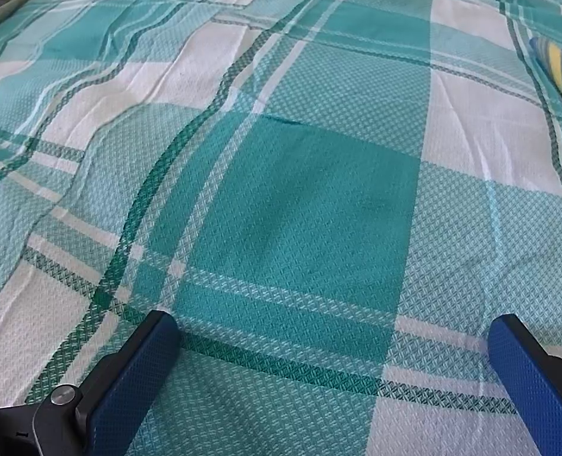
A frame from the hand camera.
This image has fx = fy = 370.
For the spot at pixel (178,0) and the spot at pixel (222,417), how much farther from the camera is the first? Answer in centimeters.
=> around 14.5 cm
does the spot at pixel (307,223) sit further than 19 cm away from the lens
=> no
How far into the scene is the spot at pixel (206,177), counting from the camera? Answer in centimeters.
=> around 13.0 cm
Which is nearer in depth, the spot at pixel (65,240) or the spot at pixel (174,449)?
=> the spot at pixel (174,449)
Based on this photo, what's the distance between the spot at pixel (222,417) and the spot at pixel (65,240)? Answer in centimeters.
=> around 7.9 cm
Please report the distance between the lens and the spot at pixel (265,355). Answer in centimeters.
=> around 9.2 cm
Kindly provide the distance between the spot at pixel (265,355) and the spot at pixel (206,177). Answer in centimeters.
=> around 6.7 cm
